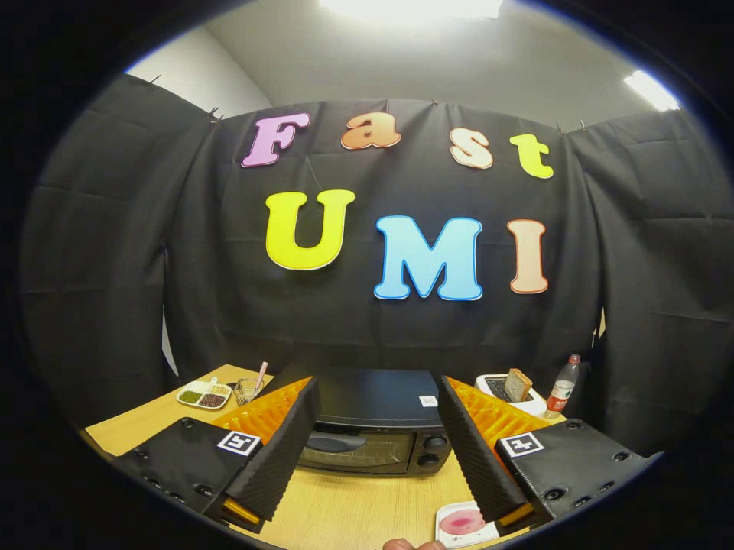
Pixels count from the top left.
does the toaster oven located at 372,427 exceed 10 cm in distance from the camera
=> Yes
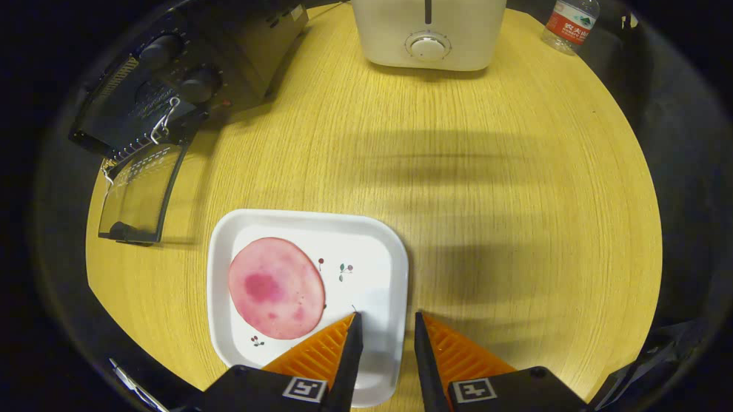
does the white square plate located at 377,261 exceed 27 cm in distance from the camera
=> No
